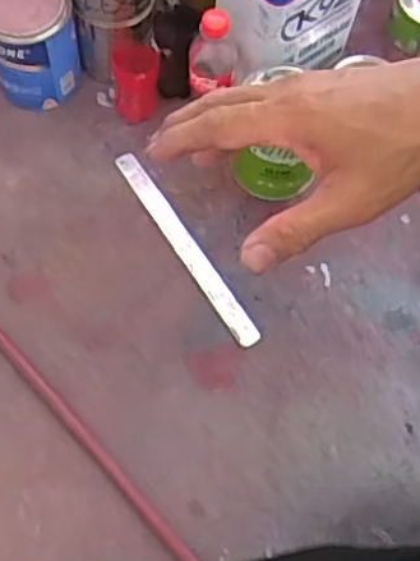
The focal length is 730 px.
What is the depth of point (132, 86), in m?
0.85
